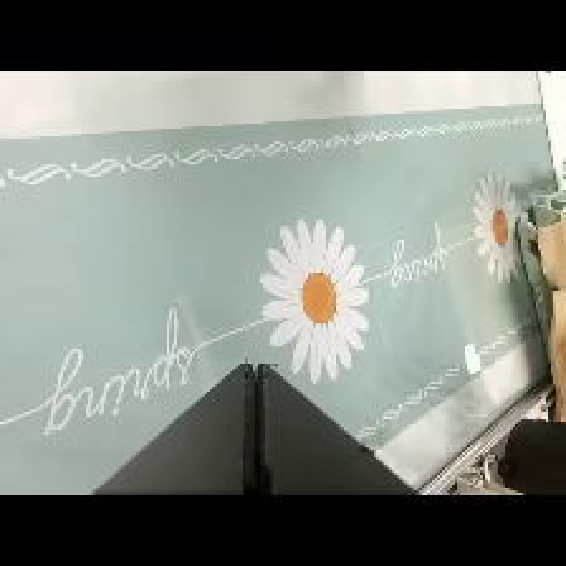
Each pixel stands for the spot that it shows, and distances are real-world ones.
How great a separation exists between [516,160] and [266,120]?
1.263ft

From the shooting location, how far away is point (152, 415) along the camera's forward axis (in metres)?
0.343

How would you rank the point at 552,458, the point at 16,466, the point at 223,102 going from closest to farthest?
the point at 16,466, the point at 223,102, the point at 552,458

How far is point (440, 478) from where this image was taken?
52.2 centimetres

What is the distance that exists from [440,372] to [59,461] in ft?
1.174

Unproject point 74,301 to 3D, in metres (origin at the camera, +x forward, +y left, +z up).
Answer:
(0.317, 0.099, -0.005)

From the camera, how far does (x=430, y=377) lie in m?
0.536

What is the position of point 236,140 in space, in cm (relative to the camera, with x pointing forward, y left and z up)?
(40.5, 1.8, 10.2)

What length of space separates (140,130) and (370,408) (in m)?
0.270

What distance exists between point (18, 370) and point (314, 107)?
0.290 meters

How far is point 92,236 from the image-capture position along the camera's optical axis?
328 millimetres

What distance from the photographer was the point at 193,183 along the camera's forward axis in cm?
37.7

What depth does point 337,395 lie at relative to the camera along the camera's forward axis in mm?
451

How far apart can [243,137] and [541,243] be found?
0.403m

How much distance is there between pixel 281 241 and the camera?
0.425 m

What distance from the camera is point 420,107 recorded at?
55.8 centimetres

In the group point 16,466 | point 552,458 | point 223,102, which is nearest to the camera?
point 16,466

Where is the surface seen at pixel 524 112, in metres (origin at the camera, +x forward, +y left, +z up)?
(0.708, -0.304, 0.211)

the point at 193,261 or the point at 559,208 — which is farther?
the point at 559,208

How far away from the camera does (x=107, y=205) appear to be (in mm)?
336

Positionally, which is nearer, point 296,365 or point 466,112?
point 296,365

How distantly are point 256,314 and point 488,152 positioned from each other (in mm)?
376

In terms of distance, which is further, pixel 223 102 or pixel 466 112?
pixel 466 112
